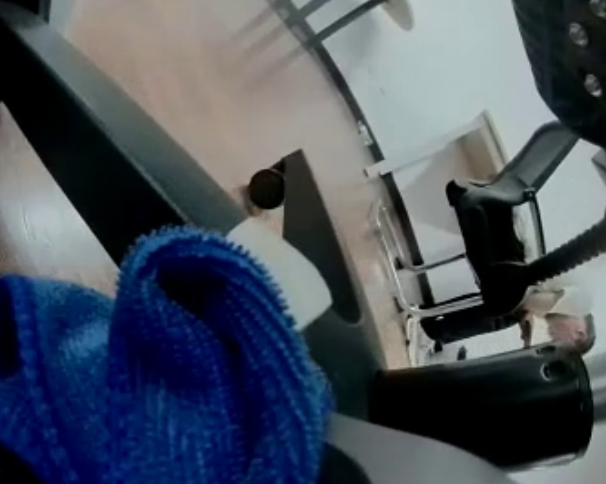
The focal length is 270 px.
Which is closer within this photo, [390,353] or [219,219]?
[219,219]

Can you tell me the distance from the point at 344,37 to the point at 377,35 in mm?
271

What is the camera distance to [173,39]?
396mm

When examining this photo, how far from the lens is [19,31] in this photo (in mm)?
60

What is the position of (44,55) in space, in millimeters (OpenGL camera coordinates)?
(-96, 82, -67)

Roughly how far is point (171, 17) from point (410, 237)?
2.497m

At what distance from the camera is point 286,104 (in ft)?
2.671

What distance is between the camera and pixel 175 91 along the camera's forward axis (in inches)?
13.39

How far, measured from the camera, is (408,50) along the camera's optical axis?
213.9 cm

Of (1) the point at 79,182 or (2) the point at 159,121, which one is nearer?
(1) the point at 79,182

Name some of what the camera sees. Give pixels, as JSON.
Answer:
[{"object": "bunched-up blue cloth", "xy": [162, 381]}]

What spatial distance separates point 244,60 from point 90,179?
0.741 m

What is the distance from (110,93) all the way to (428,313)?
53.28 inches

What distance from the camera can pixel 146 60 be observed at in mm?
307

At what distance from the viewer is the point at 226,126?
0.429 metres

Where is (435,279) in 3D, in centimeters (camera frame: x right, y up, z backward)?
(114.7, -30.2, -245.2)

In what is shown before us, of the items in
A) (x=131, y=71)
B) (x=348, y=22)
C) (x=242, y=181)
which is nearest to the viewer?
(x=131, y=71)

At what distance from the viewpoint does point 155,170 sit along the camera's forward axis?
84 mm
